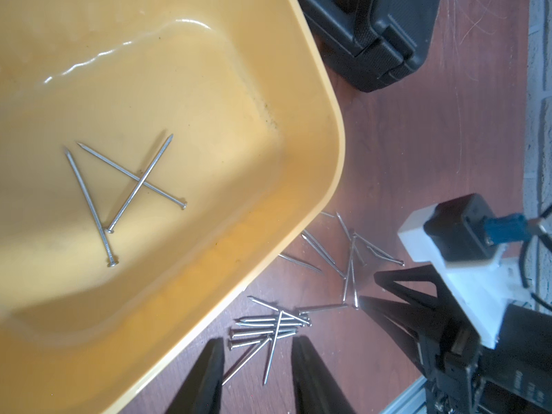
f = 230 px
The z-distance from the camera to point (504,367) is 18.2 centimetres.
Between point (204,248) and point (7,269), the distance is 11.4 centimetres.
The segment joining point (104,149) and point (107,170) has a length of 1.3 centimetres.
In camera coordinates, point (107,170) has a depth of 14.7 centimetres.
